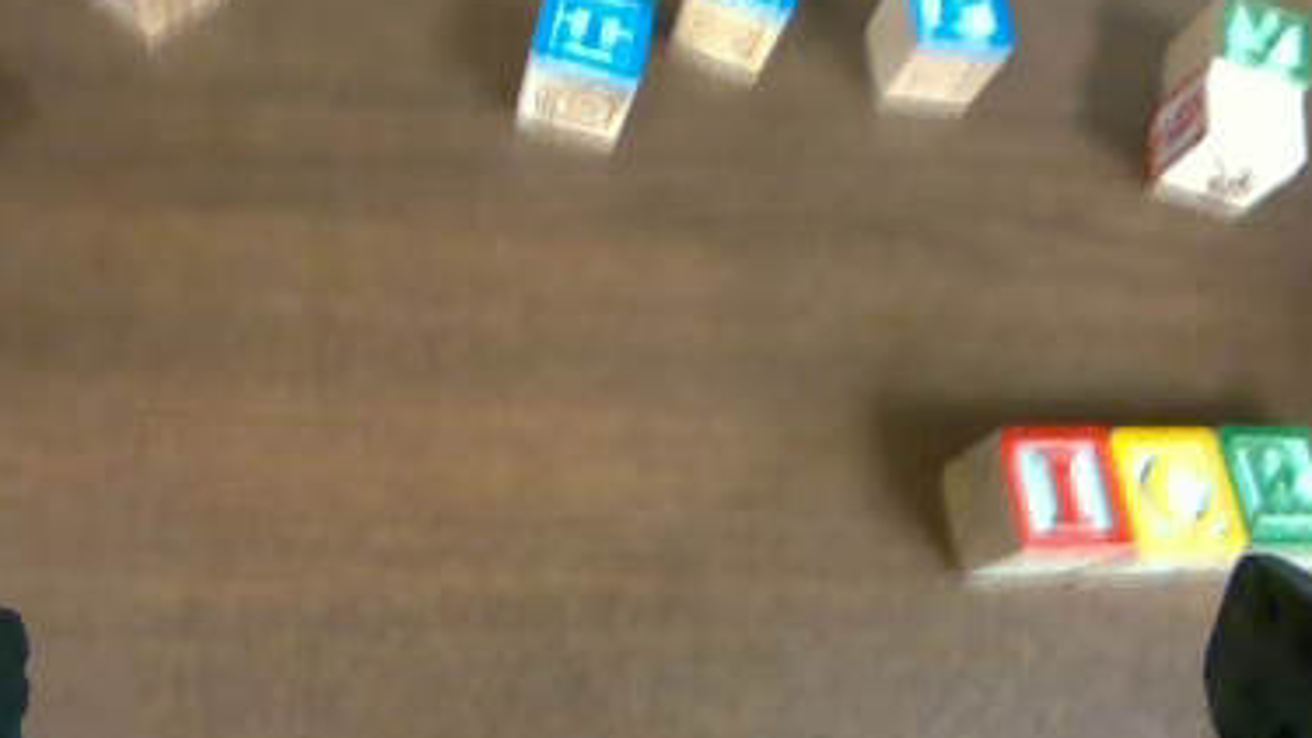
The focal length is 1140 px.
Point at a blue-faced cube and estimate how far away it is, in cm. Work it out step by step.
Position in the image: (942, 29)
Opposite edges: (868, 31), (1011, 42)
Apparent size = √((1011 - 868)² + (42 - 31)²) = 143 px
Actual size ≈ 4.3 cm
Depth = focal length · actual size / apparent size = 1140 · 4.3 / 143 = 34.3 cm
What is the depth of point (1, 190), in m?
0.289
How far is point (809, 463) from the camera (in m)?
0.295
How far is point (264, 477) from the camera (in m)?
0.268
